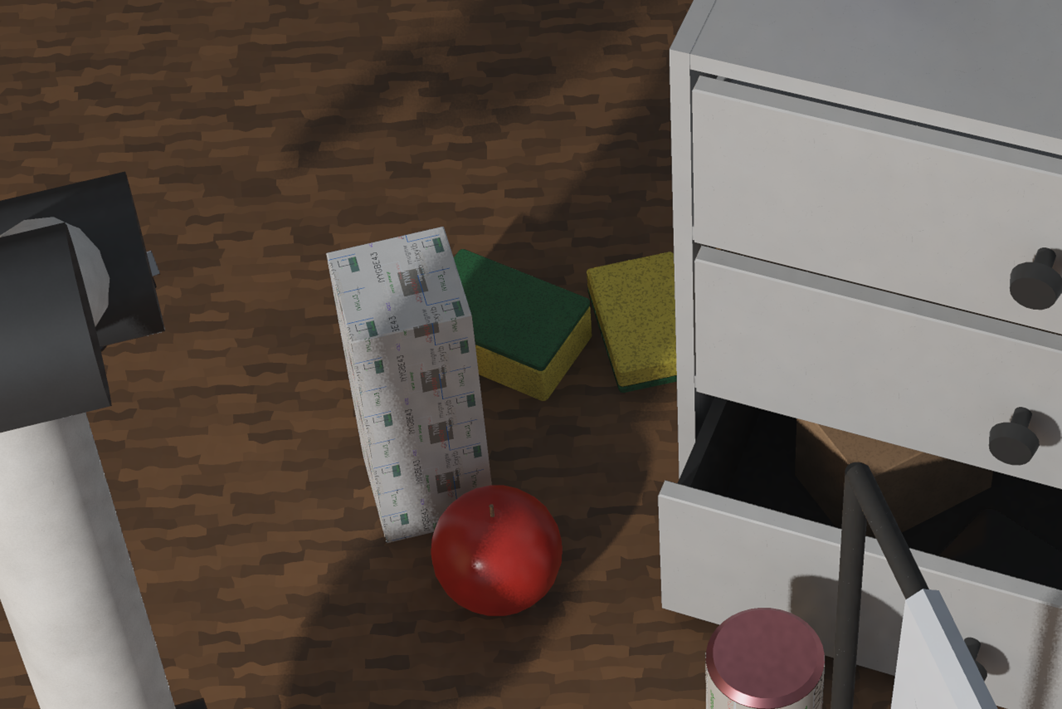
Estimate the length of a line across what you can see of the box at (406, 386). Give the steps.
Real size ~ 7.5 cm
Edge pixels: (353, 396), (478, 373)
Size in pixels = sqrt((478 - 353)**2 + (396 - 373)**2) = 127 px
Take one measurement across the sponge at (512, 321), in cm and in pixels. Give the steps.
Real size ~ 7.5 cm
Edge pixels: (489, 379), (531, 275)
Size in pixels = sqrt((531 - 489)**2 + (379 - 275)**2) = 112 px
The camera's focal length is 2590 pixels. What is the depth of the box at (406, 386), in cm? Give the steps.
Depth = focal length * real size / size in pixels = 2590 * 7.5 / 127 = 153.0 cm
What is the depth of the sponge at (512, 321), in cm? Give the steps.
Depth = focal length * real size / size in pixels = 2590 * 7.5 / 112 = 173.4 cm
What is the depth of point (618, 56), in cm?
191.3
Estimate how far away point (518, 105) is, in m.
1.888
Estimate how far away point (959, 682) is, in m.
1.031
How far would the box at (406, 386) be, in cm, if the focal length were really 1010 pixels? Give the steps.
Depth = focal length * real size / size in pixels = 1010 * 7.5 / 127 = 59.6 cm
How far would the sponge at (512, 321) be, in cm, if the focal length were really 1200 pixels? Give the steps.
Depth = focal length * real size / size in pixels = 1200 * 7.5 / 112 = 80.4 cm
